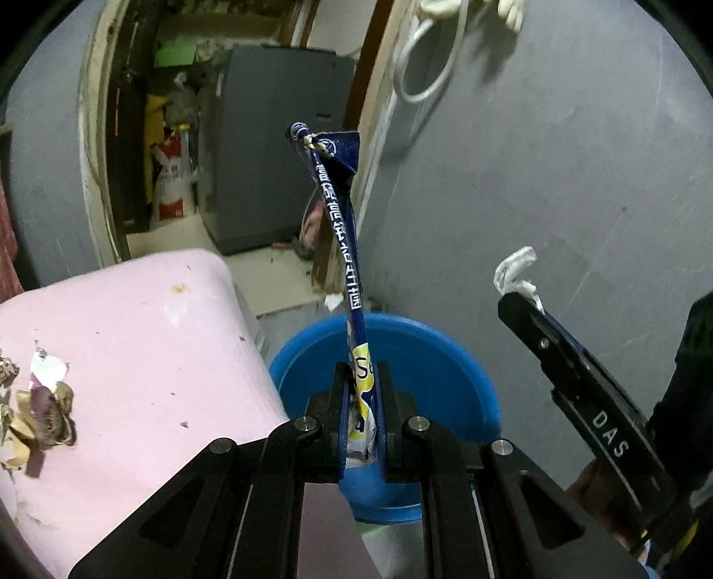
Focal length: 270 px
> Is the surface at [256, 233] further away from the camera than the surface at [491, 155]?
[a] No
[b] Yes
[b] Yes
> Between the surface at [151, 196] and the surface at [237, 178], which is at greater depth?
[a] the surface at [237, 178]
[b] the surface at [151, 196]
[b] the surface at [151, 196]
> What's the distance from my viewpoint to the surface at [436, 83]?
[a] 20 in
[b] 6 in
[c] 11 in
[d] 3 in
[a] 20 in
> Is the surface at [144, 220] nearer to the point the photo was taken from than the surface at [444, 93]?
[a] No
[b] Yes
[a] No
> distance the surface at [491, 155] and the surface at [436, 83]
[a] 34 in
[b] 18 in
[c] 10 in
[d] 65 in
[c] 10 in
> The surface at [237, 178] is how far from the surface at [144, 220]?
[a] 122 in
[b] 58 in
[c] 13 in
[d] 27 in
[d] 27 in
